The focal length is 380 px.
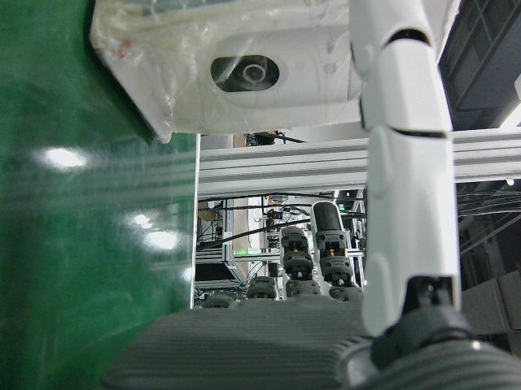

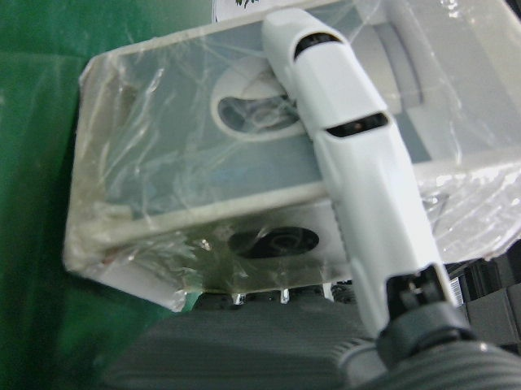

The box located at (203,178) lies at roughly 4.7 inches from the camera.
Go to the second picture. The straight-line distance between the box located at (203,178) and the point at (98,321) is 3.6 inches.
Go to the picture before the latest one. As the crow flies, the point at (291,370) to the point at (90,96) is 5.1 inches.
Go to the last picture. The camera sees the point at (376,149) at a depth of 3.6 inches.
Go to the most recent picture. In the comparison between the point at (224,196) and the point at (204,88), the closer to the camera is the point at (224,196).
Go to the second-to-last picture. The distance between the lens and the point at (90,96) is 5.9 inches.
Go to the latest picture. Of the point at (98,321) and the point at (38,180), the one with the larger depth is the point at (98,321).
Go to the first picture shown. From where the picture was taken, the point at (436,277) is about 2.6 inches away.
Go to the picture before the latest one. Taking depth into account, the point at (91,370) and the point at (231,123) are 5.6 inches apart.
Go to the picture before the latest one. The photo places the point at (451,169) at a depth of 2.7 inches.
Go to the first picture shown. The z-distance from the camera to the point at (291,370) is 2.8 inches.
